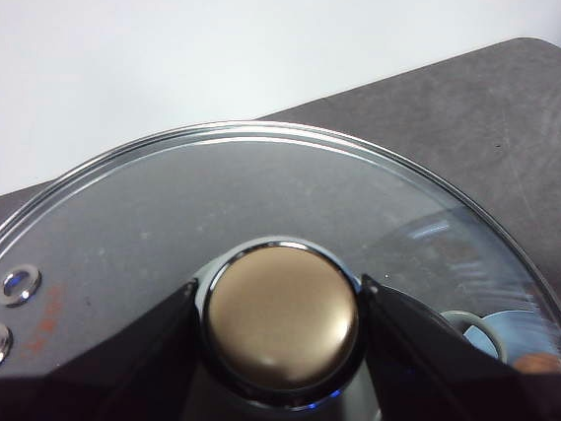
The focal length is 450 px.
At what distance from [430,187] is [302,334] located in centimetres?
13.8

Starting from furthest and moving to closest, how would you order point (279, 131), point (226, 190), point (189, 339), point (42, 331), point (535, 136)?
point (535, 136) > point (279, 131) > point (226, 190) > point (42, 331) > point (189, 339)

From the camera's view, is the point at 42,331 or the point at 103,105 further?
the point at 103,105

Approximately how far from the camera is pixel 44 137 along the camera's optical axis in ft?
2.341

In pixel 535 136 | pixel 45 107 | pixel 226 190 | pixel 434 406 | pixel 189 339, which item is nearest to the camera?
pixel 434 406

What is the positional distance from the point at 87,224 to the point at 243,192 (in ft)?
0.228

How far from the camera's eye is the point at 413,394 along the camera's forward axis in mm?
96

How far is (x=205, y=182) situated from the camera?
212mm

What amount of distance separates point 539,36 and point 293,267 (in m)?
1.291

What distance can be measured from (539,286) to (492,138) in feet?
2.310

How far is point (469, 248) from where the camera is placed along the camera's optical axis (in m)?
0.201

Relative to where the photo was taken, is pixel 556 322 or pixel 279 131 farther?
pixel 279 131

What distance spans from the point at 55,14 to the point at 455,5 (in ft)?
2.503

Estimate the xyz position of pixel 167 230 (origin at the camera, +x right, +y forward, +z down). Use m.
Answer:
(-0.050, 0.197, 0.009)

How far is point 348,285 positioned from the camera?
11.4cm

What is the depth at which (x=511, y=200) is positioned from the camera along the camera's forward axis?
0.696 meters

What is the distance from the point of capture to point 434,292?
0.624ft

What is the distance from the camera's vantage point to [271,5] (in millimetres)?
745

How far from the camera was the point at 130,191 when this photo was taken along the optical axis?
20.6 centimetres

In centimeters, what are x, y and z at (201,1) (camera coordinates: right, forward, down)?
(-12.2, 68.7, -32.3)

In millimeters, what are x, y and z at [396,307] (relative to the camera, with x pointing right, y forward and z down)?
(28, 108, 23)

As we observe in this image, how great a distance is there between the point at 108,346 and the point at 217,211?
0.116m

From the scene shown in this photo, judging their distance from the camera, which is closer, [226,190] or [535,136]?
[226,190]
